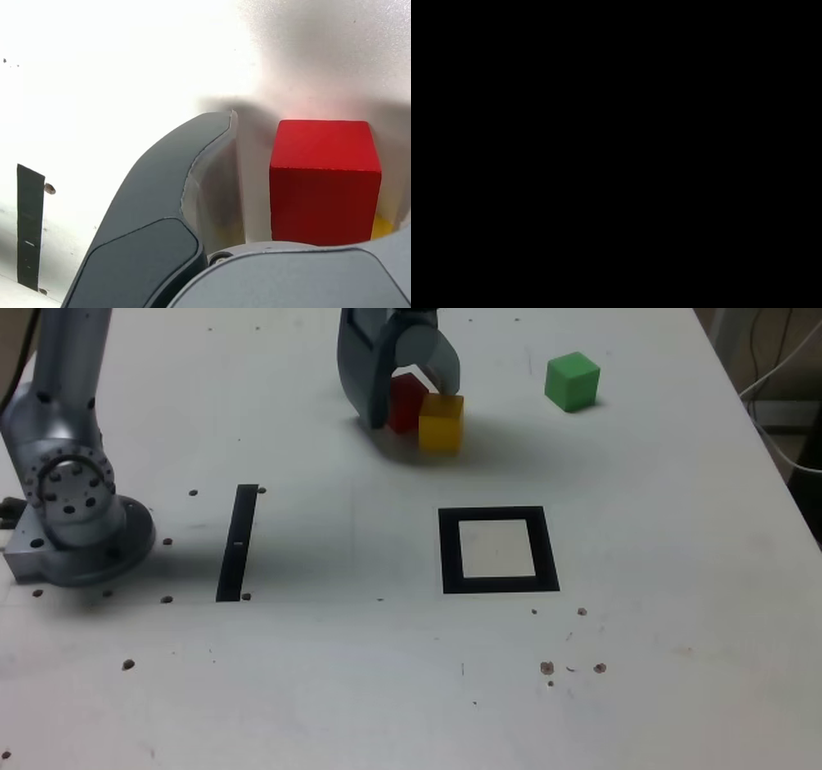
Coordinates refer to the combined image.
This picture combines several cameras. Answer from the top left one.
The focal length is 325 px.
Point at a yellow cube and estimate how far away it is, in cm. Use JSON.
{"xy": [380, 227], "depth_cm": 16.8}
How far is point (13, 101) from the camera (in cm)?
18.4
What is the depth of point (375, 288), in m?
0.054
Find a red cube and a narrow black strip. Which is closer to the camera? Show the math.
Red cube: pixel (326, 182), depth ≈ 12.0 cm
Narrow black strip: pixel (28, 227), depth ≈ 24.4 cm
Comparison: 12.0 < 24.4
Answer: red cube
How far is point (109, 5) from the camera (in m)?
0.144
